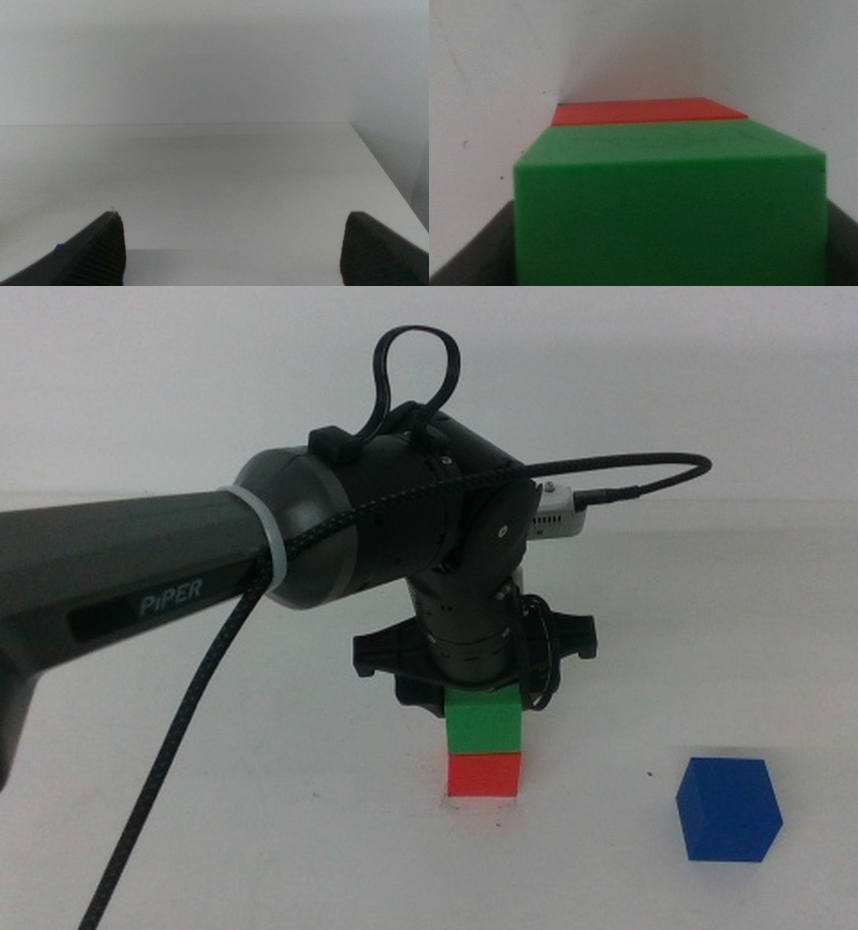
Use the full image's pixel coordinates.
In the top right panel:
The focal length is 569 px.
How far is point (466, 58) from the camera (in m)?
0.182
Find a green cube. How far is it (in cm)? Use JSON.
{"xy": [671, 226], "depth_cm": 9.4}
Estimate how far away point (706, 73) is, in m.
0.198
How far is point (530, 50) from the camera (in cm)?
18.5
